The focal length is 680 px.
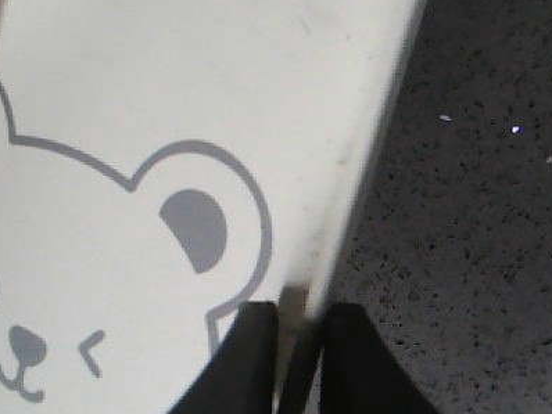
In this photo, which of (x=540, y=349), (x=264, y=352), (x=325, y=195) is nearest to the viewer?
(x=264, y=352)

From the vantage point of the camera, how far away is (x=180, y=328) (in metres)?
0.137

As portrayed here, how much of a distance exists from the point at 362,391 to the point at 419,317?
164mm

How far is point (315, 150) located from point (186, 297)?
0.129 ft

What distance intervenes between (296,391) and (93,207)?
0.062 meters

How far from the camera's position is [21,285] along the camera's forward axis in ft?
0.510

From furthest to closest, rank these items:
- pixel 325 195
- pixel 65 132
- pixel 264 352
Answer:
pixel 65 132 > pixel 325 195 > pixel 264 352

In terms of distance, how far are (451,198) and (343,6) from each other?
0.140m

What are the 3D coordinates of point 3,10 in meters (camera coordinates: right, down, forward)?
(-0.060, -0.044, 0.153)

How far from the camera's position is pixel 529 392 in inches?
8.92

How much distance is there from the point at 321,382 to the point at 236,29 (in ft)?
0.227

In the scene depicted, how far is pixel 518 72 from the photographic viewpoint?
0.244m

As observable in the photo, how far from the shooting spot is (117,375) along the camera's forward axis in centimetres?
14.5

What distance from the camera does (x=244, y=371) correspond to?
0.300ft

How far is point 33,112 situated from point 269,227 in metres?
0.062

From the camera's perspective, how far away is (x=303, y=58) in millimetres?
125

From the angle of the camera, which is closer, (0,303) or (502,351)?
(0,303)

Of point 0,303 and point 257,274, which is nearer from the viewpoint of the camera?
point 257,274

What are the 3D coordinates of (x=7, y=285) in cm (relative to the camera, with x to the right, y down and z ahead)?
(-6.0, 1.8, 15.7)

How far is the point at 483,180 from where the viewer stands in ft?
0.798

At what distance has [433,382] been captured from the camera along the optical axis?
0.240 meters

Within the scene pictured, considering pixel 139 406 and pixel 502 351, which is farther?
pixel 502 351

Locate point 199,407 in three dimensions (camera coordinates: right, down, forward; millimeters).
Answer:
(-9, 24, 84)
